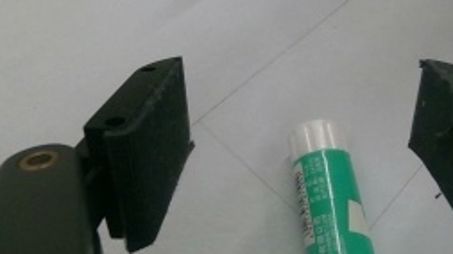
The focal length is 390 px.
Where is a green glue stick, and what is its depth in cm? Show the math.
Location: (335, 222)
Endpoints: (304, 236), (368, 226)
Size in the image = sqrt((368 - 304)^2 + (236 - 226)^2) = 65 px
True size ≈ 2.4 cm
Depth = focal length * true size / size in the image = 390 * 2.4 / 65 = 14.4 cm
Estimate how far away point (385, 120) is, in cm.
19.1
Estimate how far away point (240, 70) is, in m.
0.206
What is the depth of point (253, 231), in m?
0.164
